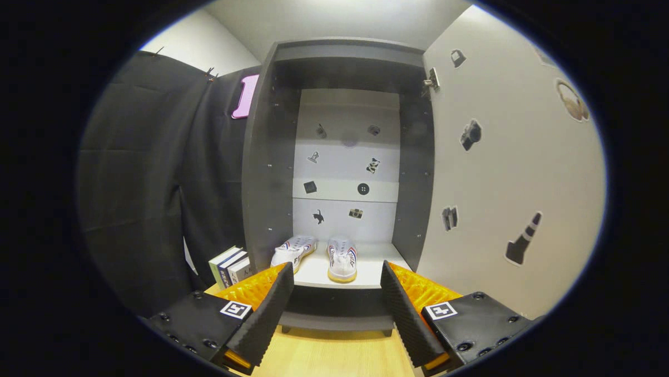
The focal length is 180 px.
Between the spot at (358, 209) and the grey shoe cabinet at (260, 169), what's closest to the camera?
grey shoe cabinet at (260, 169)
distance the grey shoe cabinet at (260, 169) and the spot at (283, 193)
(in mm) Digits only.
167
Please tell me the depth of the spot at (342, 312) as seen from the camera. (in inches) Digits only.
16.1
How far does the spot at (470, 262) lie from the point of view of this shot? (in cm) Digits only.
17.1
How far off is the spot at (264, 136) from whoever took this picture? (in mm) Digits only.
345
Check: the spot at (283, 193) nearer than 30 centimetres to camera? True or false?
false
